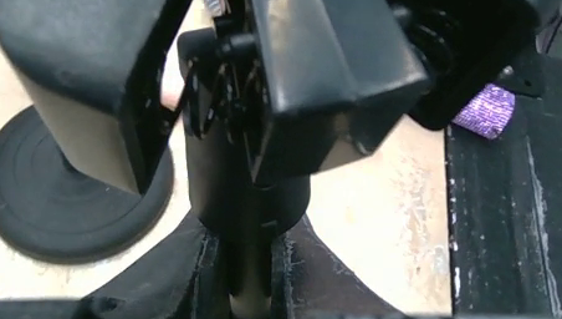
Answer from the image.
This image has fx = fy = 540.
[request] What depth does the camera see the point at (32, 259) at, in millimetres? Return JSON.
[reply] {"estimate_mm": 299}
[request] What depth does the camera see the point at (271, 171) at, in millimetres? Return JSON.
[reply] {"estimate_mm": 70}
[request] What depth does the camera see the point at (151, 223) at, in millimetres? Return JSON.
[reply] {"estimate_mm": 315}
[request] What depth does the camera see the point at (286, 35) at, in millimetres? Return JSON.
[reply] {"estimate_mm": 59}
